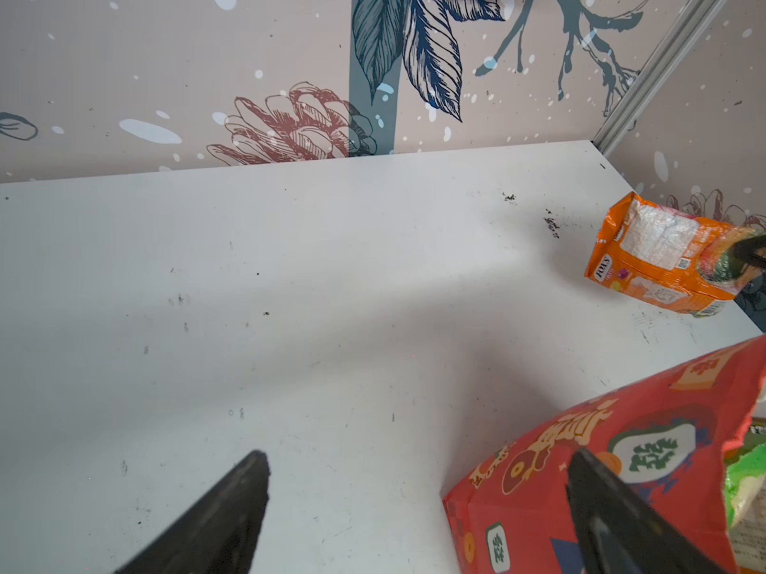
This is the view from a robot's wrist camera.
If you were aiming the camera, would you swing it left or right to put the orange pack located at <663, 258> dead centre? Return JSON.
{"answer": "right"}
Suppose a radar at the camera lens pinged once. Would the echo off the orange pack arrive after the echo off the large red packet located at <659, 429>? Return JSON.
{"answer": "yes"}
